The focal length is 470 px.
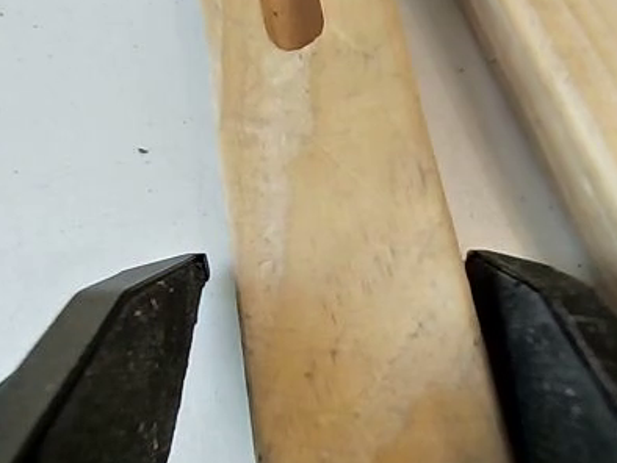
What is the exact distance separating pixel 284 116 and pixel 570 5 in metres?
0.07

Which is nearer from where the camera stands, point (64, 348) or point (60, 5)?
point (64, 348)

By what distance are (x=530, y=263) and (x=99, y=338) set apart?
0.07 metres

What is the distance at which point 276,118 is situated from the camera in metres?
0.09

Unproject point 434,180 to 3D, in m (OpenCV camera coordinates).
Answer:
(0.023, -0.009, 0.085)

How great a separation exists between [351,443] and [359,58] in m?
0.07

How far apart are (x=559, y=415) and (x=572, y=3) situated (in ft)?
0.28

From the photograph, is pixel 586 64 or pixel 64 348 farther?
pixel 586 64

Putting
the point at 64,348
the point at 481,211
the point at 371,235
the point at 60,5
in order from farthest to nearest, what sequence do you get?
the point at 60,5, the point at 481,211, the point at 371,235, the point at 64,348

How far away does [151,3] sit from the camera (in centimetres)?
13.8

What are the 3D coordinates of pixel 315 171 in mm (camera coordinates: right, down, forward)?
(1, -11, 89)

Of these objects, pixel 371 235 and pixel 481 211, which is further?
pixel 481 211

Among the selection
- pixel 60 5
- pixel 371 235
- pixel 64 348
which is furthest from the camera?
pixel 60 5

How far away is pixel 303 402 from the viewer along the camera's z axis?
7.8 centimetres

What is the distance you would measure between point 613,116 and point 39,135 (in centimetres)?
13.5

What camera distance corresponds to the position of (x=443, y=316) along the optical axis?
0.252 ft

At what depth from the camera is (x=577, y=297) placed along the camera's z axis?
6.7 centimetres

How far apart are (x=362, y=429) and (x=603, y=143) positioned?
69 millimetres

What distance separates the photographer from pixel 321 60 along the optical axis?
3.70 inches

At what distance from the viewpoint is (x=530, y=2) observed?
10.1 centimetres

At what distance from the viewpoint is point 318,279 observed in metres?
0.08

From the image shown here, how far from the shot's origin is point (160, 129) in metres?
0.13

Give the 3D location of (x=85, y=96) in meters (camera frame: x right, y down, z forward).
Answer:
(-0.060, -0.036, 0.130)
